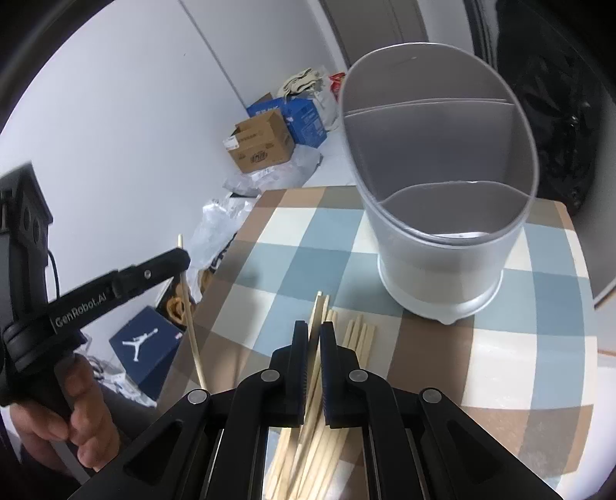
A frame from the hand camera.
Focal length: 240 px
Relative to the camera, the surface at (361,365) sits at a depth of 0.174m.
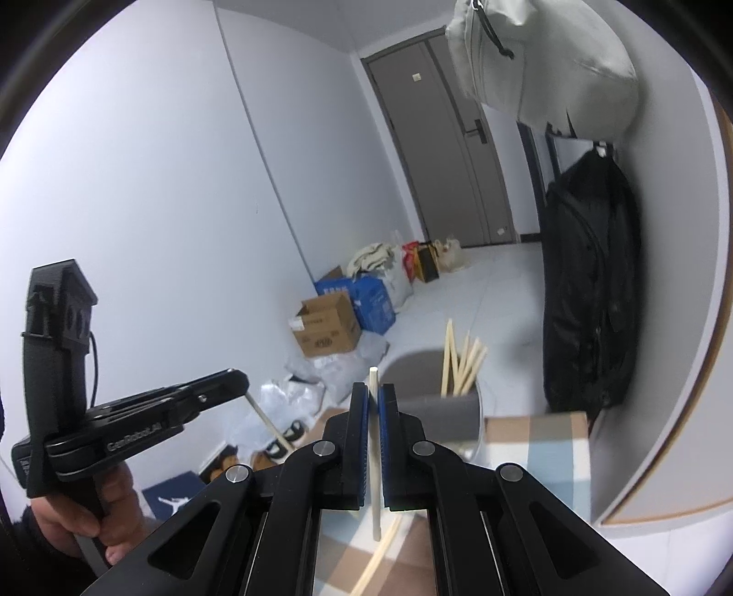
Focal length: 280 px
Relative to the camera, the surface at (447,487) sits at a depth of 0.062m.
